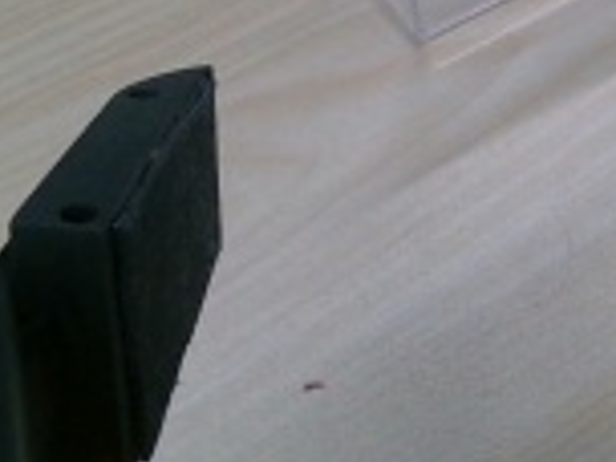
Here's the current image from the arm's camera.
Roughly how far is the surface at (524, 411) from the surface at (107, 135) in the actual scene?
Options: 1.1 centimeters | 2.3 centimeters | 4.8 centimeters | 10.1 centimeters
10.1 centimeters
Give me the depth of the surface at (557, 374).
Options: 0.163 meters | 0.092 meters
0.163 meters
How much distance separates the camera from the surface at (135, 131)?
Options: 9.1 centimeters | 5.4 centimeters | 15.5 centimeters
9.1 centimeters
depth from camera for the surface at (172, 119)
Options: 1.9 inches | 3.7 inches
3.7 inches
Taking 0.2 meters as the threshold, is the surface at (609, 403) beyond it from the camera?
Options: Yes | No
No
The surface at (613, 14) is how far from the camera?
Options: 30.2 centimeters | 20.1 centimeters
20.1 centimeters
